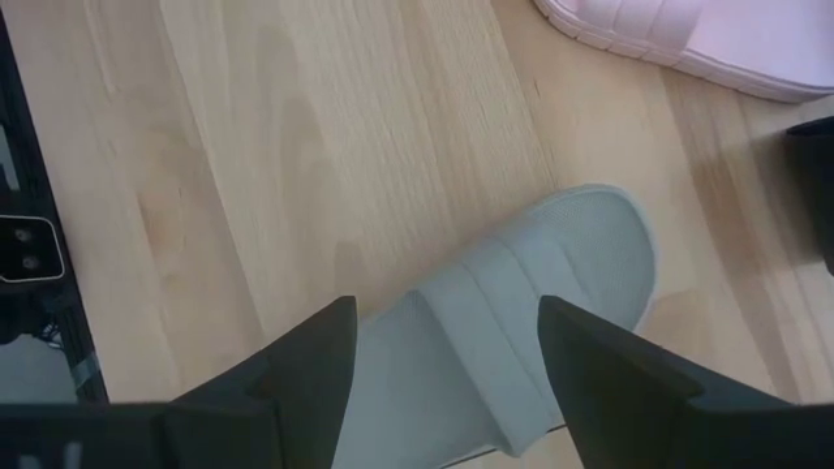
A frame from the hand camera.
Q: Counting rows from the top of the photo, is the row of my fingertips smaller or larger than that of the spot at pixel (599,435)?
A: smaller
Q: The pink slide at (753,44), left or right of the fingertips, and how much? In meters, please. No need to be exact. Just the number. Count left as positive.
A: -0.22
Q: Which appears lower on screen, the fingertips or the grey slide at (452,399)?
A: the grey slide at (452,399)
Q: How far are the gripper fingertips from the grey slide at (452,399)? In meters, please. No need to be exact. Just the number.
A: 0.13
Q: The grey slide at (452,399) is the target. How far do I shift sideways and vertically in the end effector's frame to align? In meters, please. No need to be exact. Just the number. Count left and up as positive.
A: [-0.01, -0.10]
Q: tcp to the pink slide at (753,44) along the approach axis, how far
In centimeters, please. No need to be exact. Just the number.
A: 21
